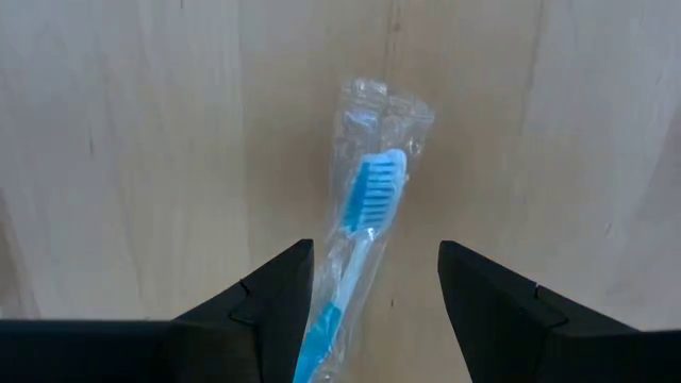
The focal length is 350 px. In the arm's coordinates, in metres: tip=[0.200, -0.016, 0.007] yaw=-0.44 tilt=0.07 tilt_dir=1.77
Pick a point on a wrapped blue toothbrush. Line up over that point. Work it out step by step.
Wrapped blue toothbrush: pixel (356, 265)
Where the gripper would land: (373, 235)
Gap right in the picture ≈ -0.006 m
Gap up in the picture ≈ -0.014 m
Picture right, in the arm's axes = (cos(yaw), sin(yaw)) = (cos(-0.44), sin(-0.44)) = (0.905, -0.426)
Picture up, in the arm's axes = (-sin(yaw), cos(yaw)) = (0.426, 0.905)
Move = gap right × picture right + gap up × picture up = -0.006 × (0.905, -0.426) + (-0.014) × (0.426, 0.905) = (-0.011, -0.010) m
Target = tip + move = (0.200, -0.016) + (-0.011, -0.010) = (0.189, -0.026) m
Distance to move = √((-0.011)² + (-0.010)²) = 0.015 m
Lined up already (within 0.02 m)? 0.015 < 0.02, so yes
